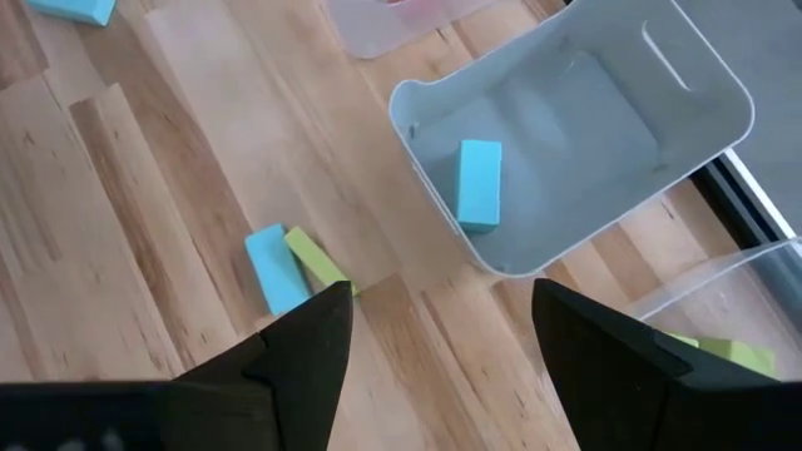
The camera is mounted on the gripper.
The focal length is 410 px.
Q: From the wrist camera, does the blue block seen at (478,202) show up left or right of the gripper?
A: I'm going with right.
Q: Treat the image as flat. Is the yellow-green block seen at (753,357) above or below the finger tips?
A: In the image, the yellow-green block seen at (753,357) is below the finger tips.
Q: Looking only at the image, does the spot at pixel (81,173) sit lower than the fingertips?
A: No.
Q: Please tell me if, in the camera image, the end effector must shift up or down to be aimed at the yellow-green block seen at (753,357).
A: The gripper should go down.
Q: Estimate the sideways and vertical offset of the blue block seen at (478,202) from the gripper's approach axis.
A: It's 0.037 m right and 0.028 m down.
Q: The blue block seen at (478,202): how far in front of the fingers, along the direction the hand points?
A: 0.176 m in the pointing direction.
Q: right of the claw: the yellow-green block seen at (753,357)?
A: Yes.
